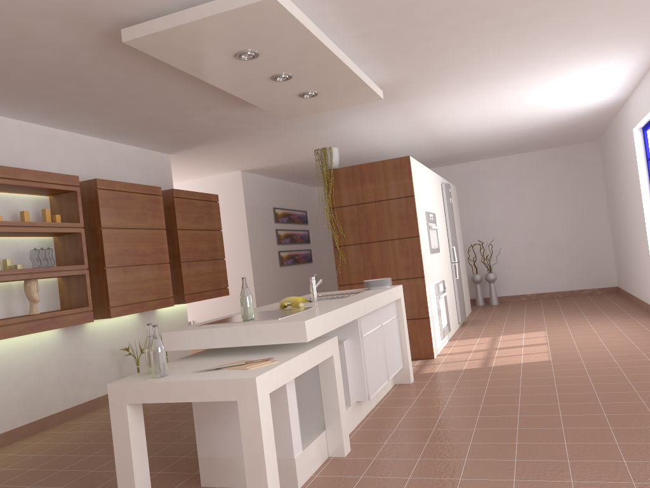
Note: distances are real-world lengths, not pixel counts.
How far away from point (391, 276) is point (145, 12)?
3440 millimetres

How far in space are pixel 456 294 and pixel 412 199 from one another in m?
2.31

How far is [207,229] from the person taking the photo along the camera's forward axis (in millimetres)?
6368

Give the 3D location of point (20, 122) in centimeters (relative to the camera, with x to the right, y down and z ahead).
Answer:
(-248, -99, 459)

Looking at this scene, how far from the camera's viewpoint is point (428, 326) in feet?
18.0

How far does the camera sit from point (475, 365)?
496cm

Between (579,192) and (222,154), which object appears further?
(579,192)

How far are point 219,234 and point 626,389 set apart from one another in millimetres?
4470

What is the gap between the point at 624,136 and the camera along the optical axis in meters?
6.92

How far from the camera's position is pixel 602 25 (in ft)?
13.1

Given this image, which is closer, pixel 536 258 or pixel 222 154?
pixel 222 154

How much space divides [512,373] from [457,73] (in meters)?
2.50

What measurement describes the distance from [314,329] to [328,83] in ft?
6.90

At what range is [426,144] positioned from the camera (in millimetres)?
7772

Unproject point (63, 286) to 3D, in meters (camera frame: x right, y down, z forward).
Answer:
(-2.16, 0.35, 4.65)

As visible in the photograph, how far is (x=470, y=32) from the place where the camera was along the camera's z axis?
3.82 m

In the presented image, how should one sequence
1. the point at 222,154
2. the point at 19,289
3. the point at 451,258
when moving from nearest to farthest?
the point at 19,289
the point at 222,154
the point at 451,258

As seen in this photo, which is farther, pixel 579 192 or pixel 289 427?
pixel 579 192

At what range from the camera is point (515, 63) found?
464 cm

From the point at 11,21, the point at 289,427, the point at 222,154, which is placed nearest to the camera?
the point at 289,427

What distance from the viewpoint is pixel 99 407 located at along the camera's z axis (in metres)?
5.02

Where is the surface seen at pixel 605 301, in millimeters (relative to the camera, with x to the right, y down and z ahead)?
(4098, 840, 8232)

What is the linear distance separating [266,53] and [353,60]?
36.3 inches
